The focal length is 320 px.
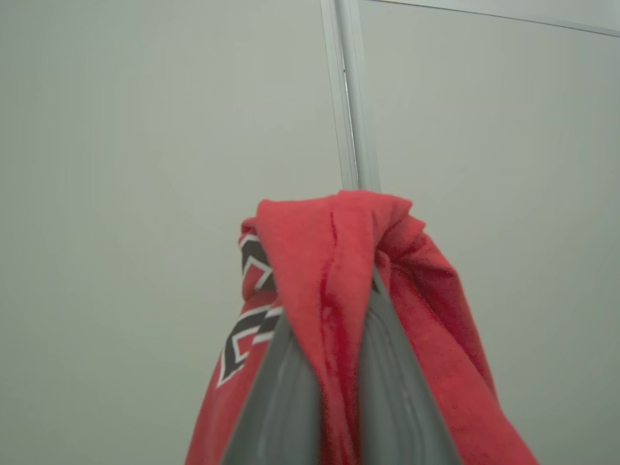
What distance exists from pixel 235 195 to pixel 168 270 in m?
0.144

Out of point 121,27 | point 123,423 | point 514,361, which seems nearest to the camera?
point 123,423

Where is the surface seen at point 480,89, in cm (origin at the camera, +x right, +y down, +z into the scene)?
(31.9, -26.9, 55.0)

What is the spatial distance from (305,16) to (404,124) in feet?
0.809

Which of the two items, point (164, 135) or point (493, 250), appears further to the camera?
point (493, 250)

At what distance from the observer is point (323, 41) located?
521 mm

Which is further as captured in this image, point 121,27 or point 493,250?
point 493,250

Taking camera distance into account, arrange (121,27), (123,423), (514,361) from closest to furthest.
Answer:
(123,423) < (121,27) < (514,361)

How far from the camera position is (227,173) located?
0.494 m

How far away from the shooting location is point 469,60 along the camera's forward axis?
1.800ft

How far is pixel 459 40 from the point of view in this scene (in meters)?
0.547

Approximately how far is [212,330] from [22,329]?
0.226m

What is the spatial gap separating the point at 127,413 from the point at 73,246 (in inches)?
9.19

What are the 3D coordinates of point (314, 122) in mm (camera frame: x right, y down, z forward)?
(8, -181, 517)

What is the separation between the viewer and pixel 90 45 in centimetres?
46.7

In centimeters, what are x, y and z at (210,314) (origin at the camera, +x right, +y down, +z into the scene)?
(-14.4, 12.1, 48.0)

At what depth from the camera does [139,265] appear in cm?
46.8

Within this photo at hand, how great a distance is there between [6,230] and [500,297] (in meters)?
0.757

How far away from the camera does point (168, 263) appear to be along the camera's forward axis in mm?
476

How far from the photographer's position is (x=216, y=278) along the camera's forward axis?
485 millimetres

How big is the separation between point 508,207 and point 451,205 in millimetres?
119

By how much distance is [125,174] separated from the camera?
47.2 centimetres
